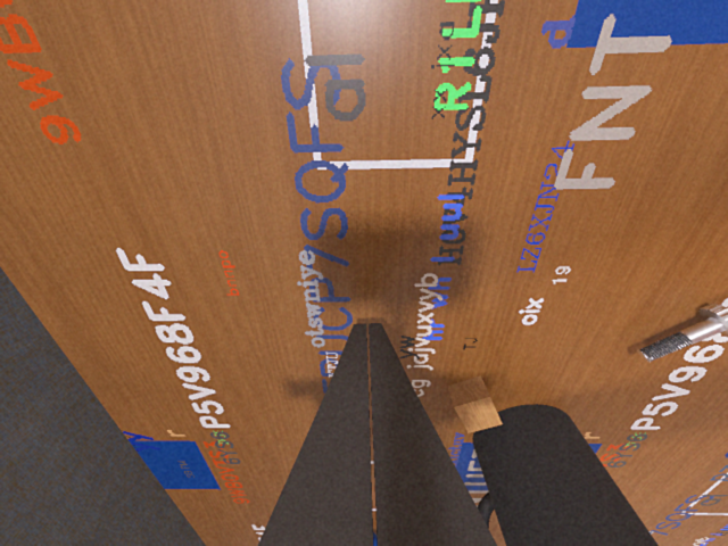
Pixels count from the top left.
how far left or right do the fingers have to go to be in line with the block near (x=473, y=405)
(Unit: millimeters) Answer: right 67 mm
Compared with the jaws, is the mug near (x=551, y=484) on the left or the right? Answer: right
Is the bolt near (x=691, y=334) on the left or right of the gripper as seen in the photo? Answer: right
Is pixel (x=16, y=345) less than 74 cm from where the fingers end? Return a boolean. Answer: true
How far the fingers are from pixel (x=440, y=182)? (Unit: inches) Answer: 3.1 in
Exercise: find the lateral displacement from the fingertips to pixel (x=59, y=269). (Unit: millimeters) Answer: left 165 mm
